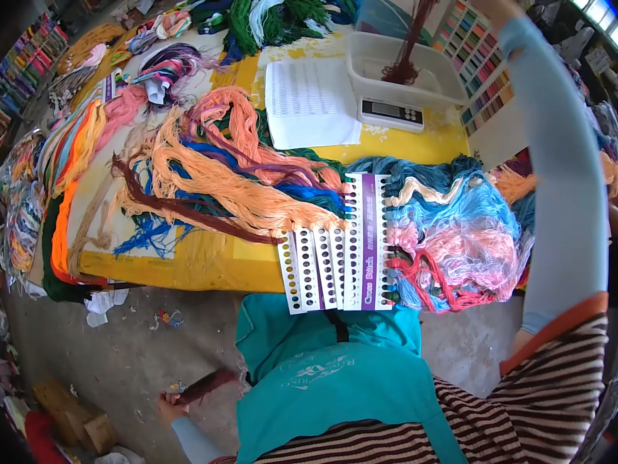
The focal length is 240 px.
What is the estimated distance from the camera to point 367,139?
472mm

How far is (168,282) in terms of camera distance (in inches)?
16.18

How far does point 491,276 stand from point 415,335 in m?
0.229

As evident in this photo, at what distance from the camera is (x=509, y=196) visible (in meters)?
0.433

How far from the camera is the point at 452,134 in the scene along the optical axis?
1.562 feet

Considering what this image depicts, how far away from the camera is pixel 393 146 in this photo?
1.538 feet

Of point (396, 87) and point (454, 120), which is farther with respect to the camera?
point (454, 120)

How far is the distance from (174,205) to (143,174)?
0.506 feet

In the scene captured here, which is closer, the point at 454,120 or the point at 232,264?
the point at 232,264

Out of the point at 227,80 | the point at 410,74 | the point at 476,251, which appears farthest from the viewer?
the point at 227,80

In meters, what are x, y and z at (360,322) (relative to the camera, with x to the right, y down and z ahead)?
(0.117, 0.207, 0.510)

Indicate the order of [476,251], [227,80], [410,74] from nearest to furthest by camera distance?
[476,251] → [410,74] → [227,80]

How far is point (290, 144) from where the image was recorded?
462 millimetres

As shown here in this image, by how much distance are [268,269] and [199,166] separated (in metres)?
0.249

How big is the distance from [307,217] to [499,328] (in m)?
1.456

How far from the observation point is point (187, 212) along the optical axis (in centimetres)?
42.0

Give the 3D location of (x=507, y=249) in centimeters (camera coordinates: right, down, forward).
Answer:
(40.4, 3.8, 36.0)

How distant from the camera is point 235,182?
1.400 feet

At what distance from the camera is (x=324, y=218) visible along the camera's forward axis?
1.319ft

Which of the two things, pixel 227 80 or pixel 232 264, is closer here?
pixel 232 264

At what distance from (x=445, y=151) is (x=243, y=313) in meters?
0.610

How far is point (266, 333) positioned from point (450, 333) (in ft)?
3.329

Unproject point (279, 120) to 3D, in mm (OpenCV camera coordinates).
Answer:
(-63, -232, 456)
